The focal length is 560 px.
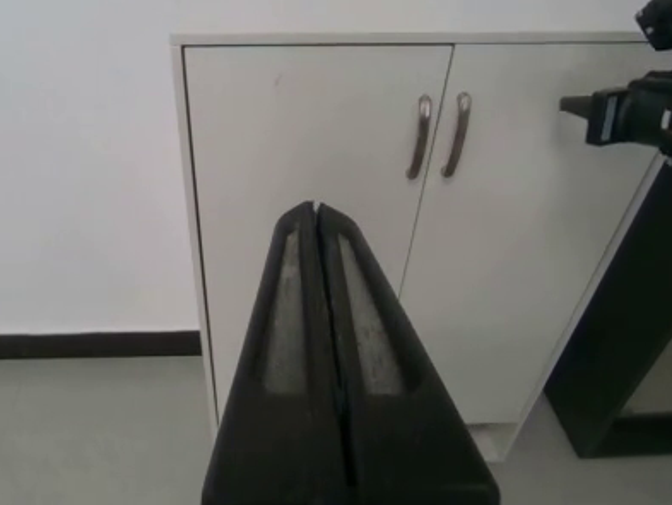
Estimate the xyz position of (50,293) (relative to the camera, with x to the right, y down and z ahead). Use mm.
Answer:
(-518, 75, 967)

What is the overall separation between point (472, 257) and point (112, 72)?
0.530m

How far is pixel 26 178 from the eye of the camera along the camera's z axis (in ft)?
2.675

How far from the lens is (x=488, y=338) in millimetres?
784

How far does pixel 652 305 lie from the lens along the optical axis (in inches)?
33.20

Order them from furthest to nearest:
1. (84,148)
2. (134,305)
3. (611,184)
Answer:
(134,305) > (84,148) > (611,184)

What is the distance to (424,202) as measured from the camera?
61.4cm

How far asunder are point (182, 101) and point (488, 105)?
285 millimetres

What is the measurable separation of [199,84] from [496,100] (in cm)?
27.7

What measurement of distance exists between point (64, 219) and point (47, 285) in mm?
157

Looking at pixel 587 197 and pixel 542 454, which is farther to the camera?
pixel 542 454

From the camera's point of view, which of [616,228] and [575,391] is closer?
[616,228]

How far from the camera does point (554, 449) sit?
106.7cm

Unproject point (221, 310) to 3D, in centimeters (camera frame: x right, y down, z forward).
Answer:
(-13.8, 7.0, 66.4)

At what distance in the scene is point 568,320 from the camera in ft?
2.536

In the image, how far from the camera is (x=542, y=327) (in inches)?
30.86

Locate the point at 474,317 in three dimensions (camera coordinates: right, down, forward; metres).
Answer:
(0.177, 0.084, 0.753)

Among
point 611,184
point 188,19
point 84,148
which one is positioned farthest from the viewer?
point 84,148

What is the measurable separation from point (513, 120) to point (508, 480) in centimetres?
68.8

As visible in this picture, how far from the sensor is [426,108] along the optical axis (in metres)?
0.530

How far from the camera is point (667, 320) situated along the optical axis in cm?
81.5

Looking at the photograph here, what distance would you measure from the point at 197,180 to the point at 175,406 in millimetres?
631

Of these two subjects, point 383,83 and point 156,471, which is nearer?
point 383,83
